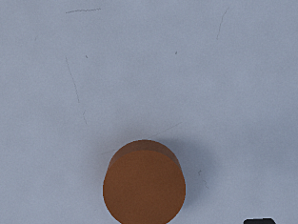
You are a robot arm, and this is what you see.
Input: Please determine how far apart the spot at pixel column 218, row 24 and the cylinder at column 144, row 185 are. (in cm) Number only.
Output: 10.2
Input: What's the camera depth reading for the cylinder at column 144, row 185? (in cm) Number only.
Output: 21.0
Input: how far away is the spot at pixel column 62, row 15 from the camera in this shot
(in cm) Number only.
Output: 21.5
Input: Find the depth of the spot at pixel column 218, row 24. (in cm) Number only.
Output: 21.7
